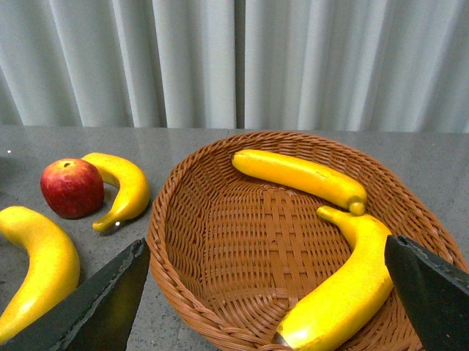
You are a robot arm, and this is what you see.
Measured end to end, the back banana at [297, 175] is approximately 0.176 m.
For the back banana at [297, 175], the width is 0.039 m.
Given the back banana at [297, 175] and the curtain at [220, 58], the farther one from the lens is the curtain.
